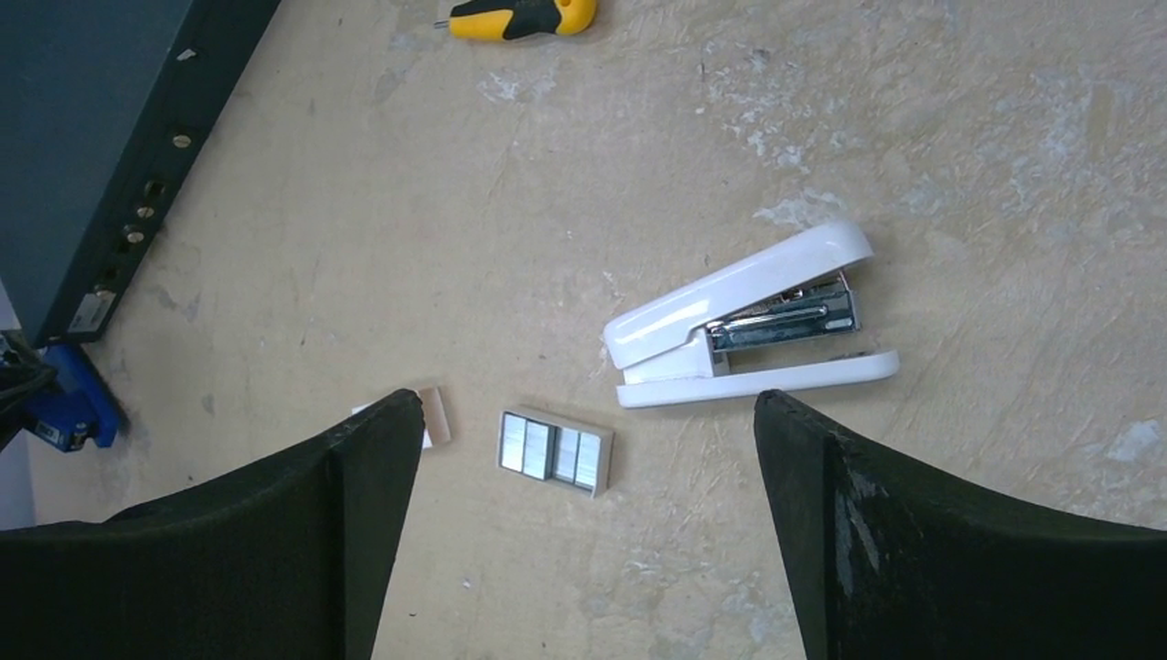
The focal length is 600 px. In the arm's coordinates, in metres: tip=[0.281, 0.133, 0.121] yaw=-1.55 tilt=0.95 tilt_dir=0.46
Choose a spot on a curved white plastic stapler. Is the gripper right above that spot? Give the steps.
Curved white plastic stapler: at (743, 310)
Spot straight below the gripper: (706, 367)
Error right in the image ≈ 0.013 m
Error up in the image ≈ 0.022 m
Image right, in the arm's axes = (cos(yaw), sin(yaw)) = (cos(-1.55), sin(-1.55)) = (0.021, -1.000)
Image up, in the arm's axes = (-sin(yaw), cos(yaw)) = (1.000, 0.021)
Move = error right * image right + error up * image up = 0.013 * (0.021, -1.000) + 0.022 * (1.000, 0.021) = (0.022, -0.013) m
New position = tip + move = (0.281, 0.133) + (0.022, -0.013) = (0.303, 0.120) m
Distance to move = sqrt(0.022^2 + (-0.013)^2) = 0.026 m
Lined up (within 0.02 m)? 0.026 >= 0.02, so no
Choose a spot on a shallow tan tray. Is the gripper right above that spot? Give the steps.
Shallow tan tray: at (593, 470)
Spot straight below the gripper: (706, 367)
Error right in the image ≈ -0.058 m
Error up in the image ≈ -0.052 m
Image right, in the arm's axes = (cos(yaw), sin(yaw)) = (cos(-1.55), sin(-1.55)) = (0.021, -1.000)
Image up, in the arm's axes = (-sin(yaw), cos(yaw)) = (1.000, 0.021)
Move = error right * image right + error up * image up = -0.058 * (0.021, -1.000) + (-0.052) * (1.000, 0.021) = (-0.053, 0.057) m
New position = tip + move = (0.281, 0.133) + (-0.053, 0.057) = (0.228, 0.190) m
Distance to move = sqrt((-0.053)^2 + 0.057^2) = 0.078 m
Lined up (within 0.02 m)? 0.078 >= 0.02, so no
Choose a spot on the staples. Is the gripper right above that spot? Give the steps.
Staples: at (551, 447)
Spot straight below the gripper: (706, 367)
Error right in the image ≈ -0.080 m
Error up in the image ≈ -0.043 m
Image right, in the arm's axes = (cos(yaw), sin(yaw)) = (cos(-1.55), sin(-1.55)) = (0.021, -1.000)
Image up, in the arm's axes = (-sin(yaw), cos(yaw)) = (1.000, 0.021)
Move = error right * image right + error up * image up = -0.080 * (0.021, -1.000) + (-0.043) * (1.000, 0.021) = (-0.045, 0.079) m
New position = tip + move = (0.281, 0.133) + (-0.045, 0.079) = (0.236, 0.212) m
Distance to move = sqrt((-0.045)^2 + 0.079^2) = 0.091 m
Lined up (within 0.02 m)? 0.091 >= 0.02, so no
